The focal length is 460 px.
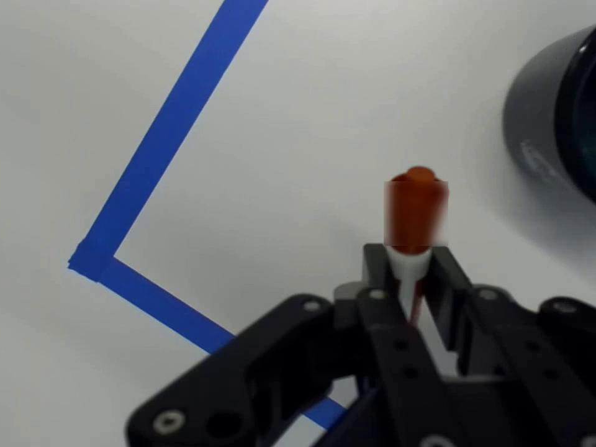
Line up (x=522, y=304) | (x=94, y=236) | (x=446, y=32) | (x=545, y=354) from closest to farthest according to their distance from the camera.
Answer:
(x=545, y=354) → (x=446, y=32) → (x=522, y=304) → (x=94, y=236)

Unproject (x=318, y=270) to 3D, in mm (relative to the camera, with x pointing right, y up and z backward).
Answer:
(14, -33, -314)

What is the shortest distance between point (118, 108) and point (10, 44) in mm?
81

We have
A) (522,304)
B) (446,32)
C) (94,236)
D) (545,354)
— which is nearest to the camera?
(545,354)

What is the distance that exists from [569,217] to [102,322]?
0.33 m

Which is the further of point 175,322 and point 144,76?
point 175,322

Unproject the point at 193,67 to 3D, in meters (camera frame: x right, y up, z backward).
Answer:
(-0.067, 0.101, -0.299)

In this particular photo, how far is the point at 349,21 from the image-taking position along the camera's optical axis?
282mm

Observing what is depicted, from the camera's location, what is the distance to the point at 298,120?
0.974 feet

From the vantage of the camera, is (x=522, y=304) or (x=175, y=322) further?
(x=175, y=322)

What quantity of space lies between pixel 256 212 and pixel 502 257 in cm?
16.8

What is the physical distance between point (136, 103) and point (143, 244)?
96mm

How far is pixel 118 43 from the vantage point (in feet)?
0.99

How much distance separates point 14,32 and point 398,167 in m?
0.27

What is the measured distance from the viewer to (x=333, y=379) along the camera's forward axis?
124mm

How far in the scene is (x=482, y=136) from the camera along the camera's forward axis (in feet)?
0.93

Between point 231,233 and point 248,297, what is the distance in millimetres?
47

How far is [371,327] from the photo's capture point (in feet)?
0.35

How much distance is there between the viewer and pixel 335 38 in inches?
11.21

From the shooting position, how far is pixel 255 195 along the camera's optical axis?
1.017ft

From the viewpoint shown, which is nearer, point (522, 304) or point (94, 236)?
point (522, 304)

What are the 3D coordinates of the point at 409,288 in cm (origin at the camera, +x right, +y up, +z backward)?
(4.1, -2.4, -16.5)

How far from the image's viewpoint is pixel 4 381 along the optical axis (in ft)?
1.20
